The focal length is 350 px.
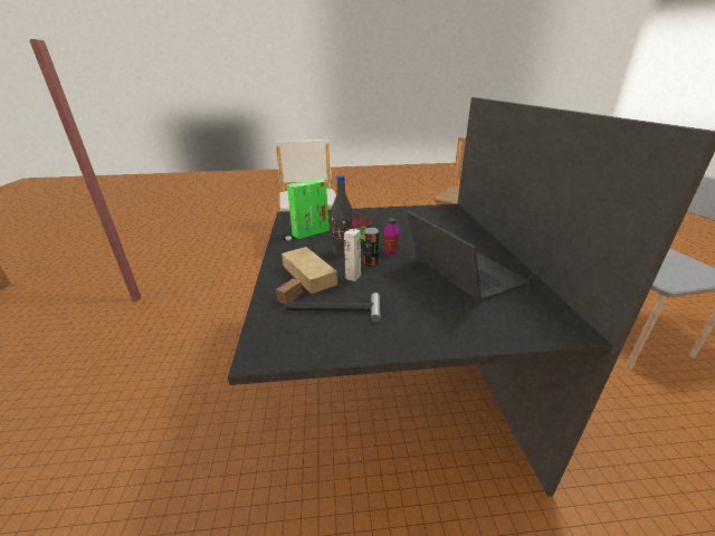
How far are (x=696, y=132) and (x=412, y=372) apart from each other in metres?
1.364

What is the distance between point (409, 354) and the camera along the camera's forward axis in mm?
868

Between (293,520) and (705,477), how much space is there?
4.853ft

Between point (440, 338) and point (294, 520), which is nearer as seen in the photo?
point (440, 338)

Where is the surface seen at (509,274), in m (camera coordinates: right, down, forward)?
(0.520, 0.021, 1.184)

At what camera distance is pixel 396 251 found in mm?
1348

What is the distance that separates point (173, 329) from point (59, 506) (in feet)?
3.123

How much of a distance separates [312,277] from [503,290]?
0.604 meters

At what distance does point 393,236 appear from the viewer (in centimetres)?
131.0

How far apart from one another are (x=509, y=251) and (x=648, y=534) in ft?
3.286

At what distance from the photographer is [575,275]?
1.005 m

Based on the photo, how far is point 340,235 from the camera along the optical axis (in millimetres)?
1295

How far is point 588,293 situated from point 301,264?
2.825ft

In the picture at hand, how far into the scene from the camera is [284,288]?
1.062 meters

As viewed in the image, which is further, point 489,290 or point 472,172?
point 472,172

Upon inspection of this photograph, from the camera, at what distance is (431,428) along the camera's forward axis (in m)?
1.447

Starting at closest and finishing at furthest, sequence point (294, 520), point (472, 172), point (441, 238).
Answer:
1. point (441, 238)
2. point (294, 520)
3. point (472, 172)

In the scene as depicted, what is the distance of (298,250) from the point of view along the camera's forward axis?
126.9 centimetres

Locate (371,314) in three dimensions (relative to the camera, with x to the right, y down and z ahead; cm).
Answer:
(3.9, 13.1, 98.3)

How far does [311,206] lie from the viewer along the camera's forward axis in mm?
1460

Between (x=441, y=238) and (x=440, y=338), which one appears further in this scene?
(x=441, y=238)

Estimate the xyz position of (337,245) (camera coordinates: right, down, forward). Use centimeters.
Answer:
(-7.4, -8.7, 131.9)

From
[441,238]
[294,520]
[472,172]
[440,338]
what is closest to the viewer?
[440,338]
